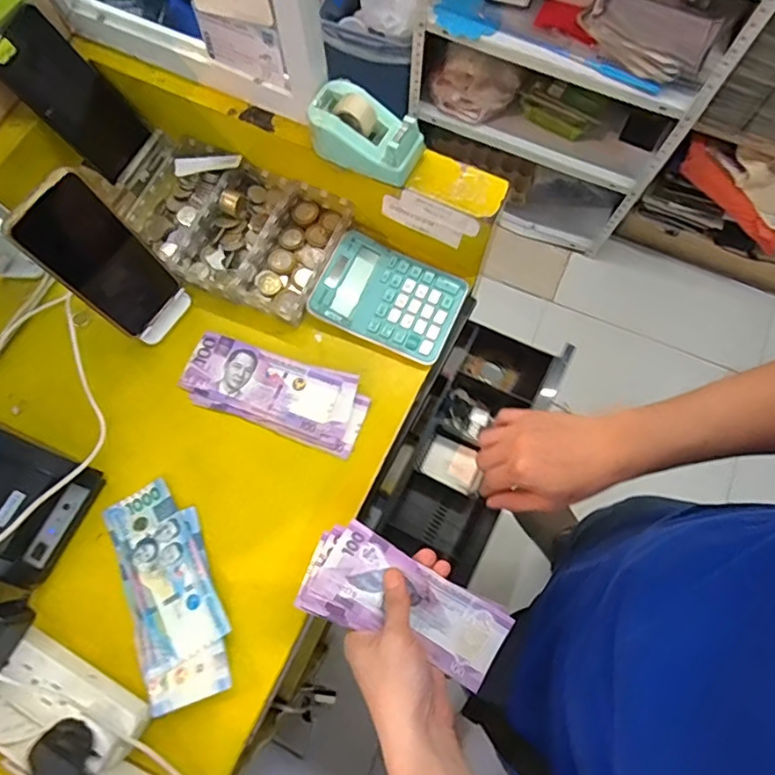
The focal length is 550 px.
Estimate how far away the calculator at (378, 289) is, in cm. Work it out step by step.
Endpoints: (324, 268), (451, 328)
Actual size ≈ 14.6 cm
Size in pixels = √((451 − 324)² + (328 − 268)²) = 140 px
Depth = focal length × actual size ÷ size in pixels = 550 × 14.6 ÷ 140 = 57.4 cm
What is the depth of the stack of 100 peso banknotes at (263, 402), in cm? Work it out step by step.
Endpoints: (189, 358), (363, 422)
Actual size ≈ 18.7 cm
Size in pixels = √((363 − 189)² + (422 − 358)²) = 185 px
Depth = focal length × actual size ÷ size in pixels = 550 × 18.7 ÷ 185 = 55.6 cm
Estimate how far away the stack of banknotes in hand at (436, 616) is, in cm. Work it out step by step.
Endpoints: (312, 556), (499, 650)
Actual size ≈ 17.3 cm
Size in pixels = √((499 − 312)² + (650 − 556)²) = 209 px
Depth = focal length × actual size ÷ size in pixels = 550 × 17.3 ÷ 209 = 45.5 cm
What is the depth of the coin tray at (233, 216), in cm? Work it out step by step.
Endpoints: (119, 177), (327, 262)
Actual size ≈ 24.1 cm
Size in pixels = √((327 − 119)² + (262 − 177)²) = 225 px
Depth = focal length × actual size ÷ size in pixels = 550 × 24.1 ÷ 225 = 58.9 cm
